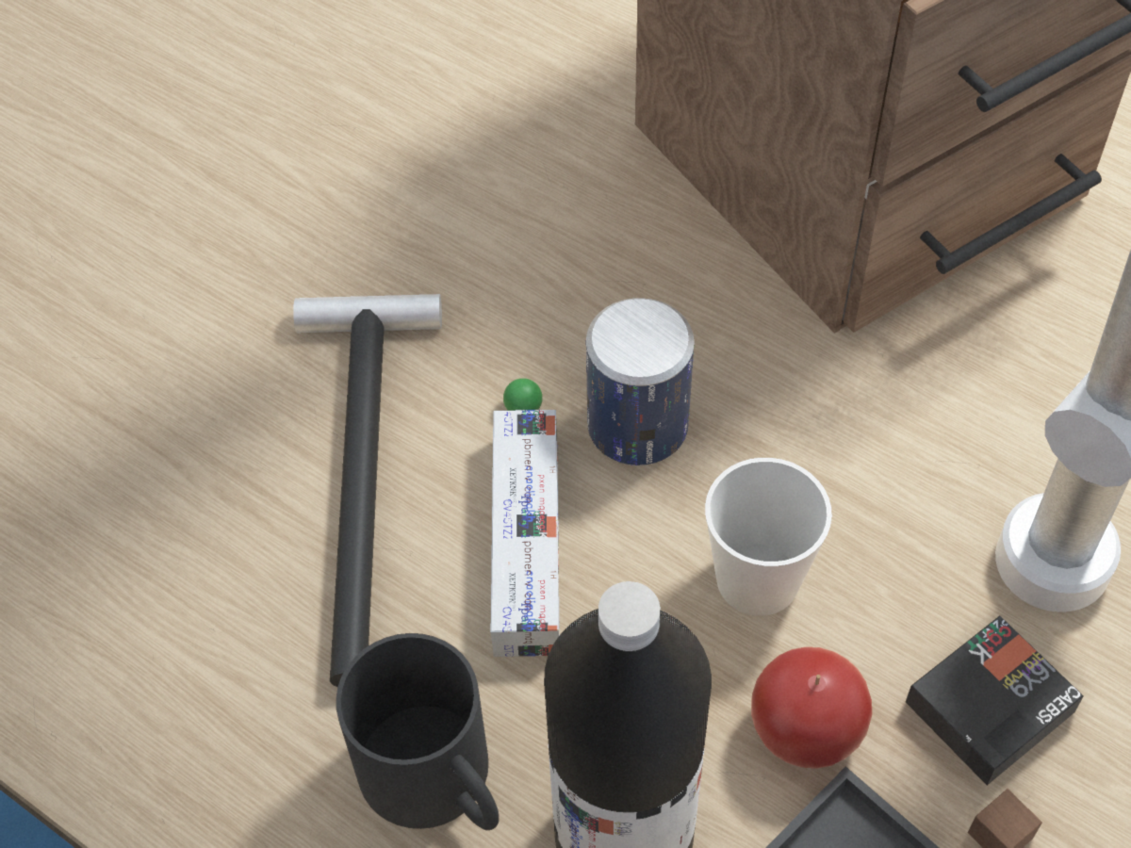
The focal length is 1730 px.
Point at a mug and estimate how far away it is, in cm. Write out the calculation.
Location: (417, 720)
Edge pixels: (347, 747), (484, 725)
Apparent span = sqrt((484 - 347)^2 + (747 - 725)^2) = 139 px
Real span: about 8.4 cm
Depth = focal length * real span / apparent span = 1730 * 8.4 / 139 = 104.5 cm
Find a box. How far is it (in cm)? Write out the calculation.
Location: (993, 699)
Edge pixels: (947, 743), (1038, 654)
Apparent span = sqrt((1038 - 947)^2 + (743 - 654)^2) = 127 px
Real span: about 8.6 cm
Depth = focal length * real span / apparent span = 1730 * 8.6 / 127 = 117.1 cm
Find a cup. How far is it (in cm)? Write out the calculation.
Location: (764, 530)
Edge pixels: (724, 599), (793, 463)
Apparent span = sqrt((793 - 724)^2 + (599 - 463)^2) = 153 px
Real span: about 10.6 cm
Depth = focal length * real span / apparent span = 1730 * 10.6 / 153 = 119.9 cm
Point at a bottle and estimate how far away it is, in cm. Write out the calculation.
Location: (626, 725)
Edge pixels: (546, 714), (708, 714)
Apparent span = 708 - 546 = 162 px
Real span: about 8.4 cm
Depth = focal length * real span / apparent span = 1730 * 8.4 / 162 = 89.7 cm
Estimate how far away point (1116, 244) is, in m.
1.361
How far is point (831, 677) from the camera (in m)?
1.084
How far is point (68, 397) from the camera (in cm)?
130.0
